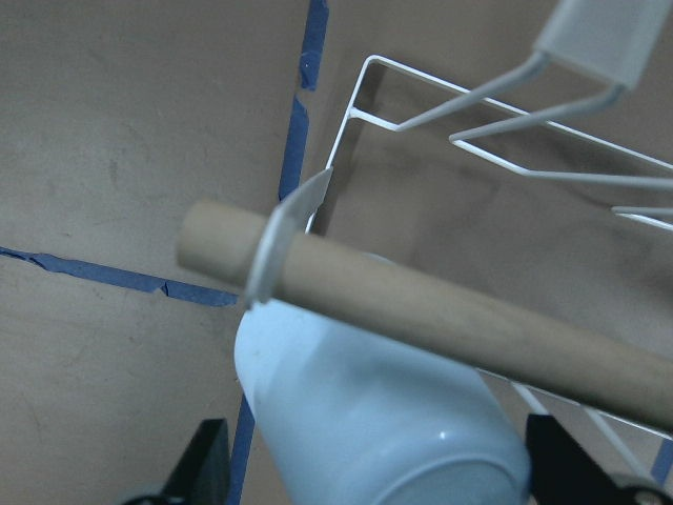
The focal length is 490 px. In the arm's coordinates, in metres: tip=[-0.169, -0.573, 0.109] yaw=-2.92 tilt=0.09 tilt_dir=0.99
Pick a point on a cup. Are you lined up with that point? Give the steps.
Cup: pixel (368, 420)
Spot straight below the gripper: (373, 328)
Error right in the image ~ -0.003 m
Error up in the image ~ 0.025 m, after correcting for the viewing angle (in raw pixels, the point is below the landing spot)
Image right, in the arm's axes = (cos(yaw), sin(yaw)) = (cos(-2.92), sin(-2.92)) = (-0.976, -0.220)
Image up, in the arm's axes = (-sin(yaw), cos(yaw)) = (0.220, -0.976)
Move = error right * image right + error up * image up = -0.003 * (-0.976, -0.220) + 0.025 * (0.220, -0.976) = (0.008, -0.024) m
Goal = tip + move = (-0.169, -0.573) + (0.008, -0.024) = (-0.161, -0.597) m
Distance to move = sqrt(0.008**2 + (-0.024)**2) = 0.025 m
Lined up (within 0.02 m)? 0.025 >= 0.02, so no
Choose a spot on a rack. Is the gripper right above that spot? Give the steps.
Rack: pixel (464, 96)
Spot straight below the gripper: (373, 328)
Error right in the image ~ 0.045 m
Error up in the image ~ 0.121 m
Image right, in the arm's axes = (cos(yaw), sin(yaw)) = (cos(-2.92), sin(-2.92)) = (-0.976, -0.220)
Image up, in the arm's axes = (-sin(yaw), cos(yaw)) = (0.220, -0.976)
Move = error right * image right + error up * image up = 0.045 * (-0.976, -0.220) + 0.121 * (0.220, -0.976) = (-0.017, -0.128) m
Goal = tip + move = (-0.169, -0.573) + (-0.017, -0.128) = (-0.186, -0.701) m
Distance to move = sqrt((-0.017)**2 + (-0.128)**2) = 0.129 m
Lined up (within 0.02 m)? 0.129 >= 0.02, so no
